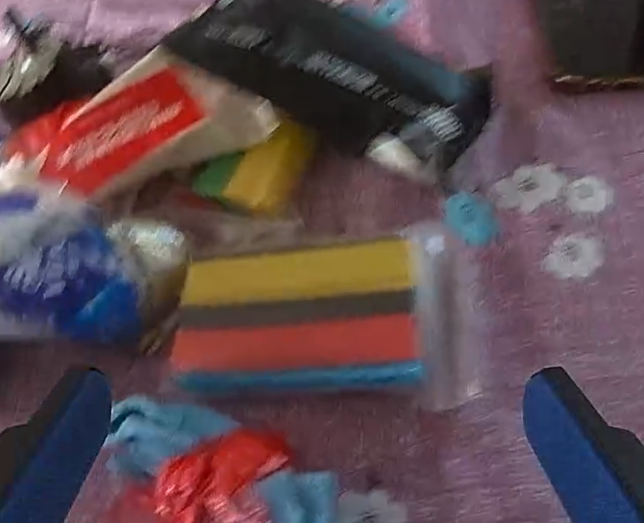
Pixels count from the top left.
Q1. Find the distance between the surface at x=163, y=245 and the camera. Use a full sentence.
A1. From where the picture was taken, the surface at x=163, y=245 is about 7.6 in away.

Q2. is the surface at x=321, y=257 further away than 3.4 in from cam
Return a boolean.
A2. True

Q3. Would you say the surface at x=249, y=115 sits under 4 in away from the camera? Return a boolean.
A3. False

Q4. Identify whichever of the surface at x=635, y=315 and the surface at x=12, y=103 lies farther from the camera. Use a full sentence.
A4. Seen from the camera, of the surface at x=635, y=315 and the surface at x=12, y=103 the further one is the surface at x=12, y=103.

